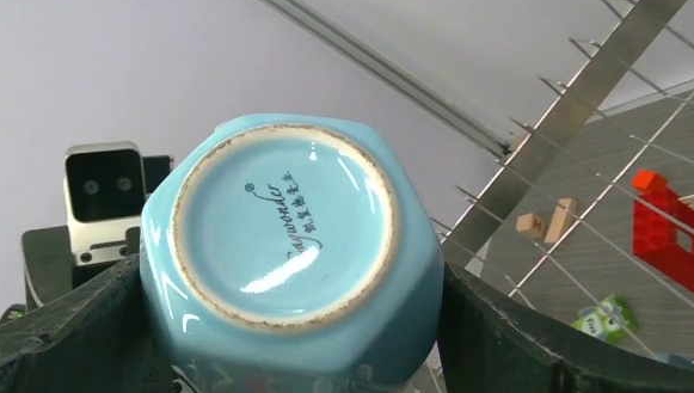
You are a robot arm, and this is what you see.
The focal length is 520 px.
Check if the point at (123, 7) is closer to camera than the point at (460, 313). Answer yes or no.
No.
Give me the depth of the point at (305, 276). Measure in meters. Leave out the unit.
0.101
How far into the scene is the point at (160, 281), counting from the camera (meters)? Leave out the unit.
0.100
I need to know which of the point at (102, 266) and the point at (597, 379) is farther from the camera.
point at (102, 266)
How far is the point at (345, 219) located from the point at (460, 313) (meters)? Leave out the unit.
0.040
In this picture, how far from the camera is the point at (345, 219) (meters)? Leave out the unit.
0.107
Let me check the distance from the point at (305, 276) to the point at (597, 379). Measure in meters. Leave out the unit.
0.052
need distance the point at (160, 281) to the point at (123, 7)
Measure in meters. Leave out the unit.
0.816
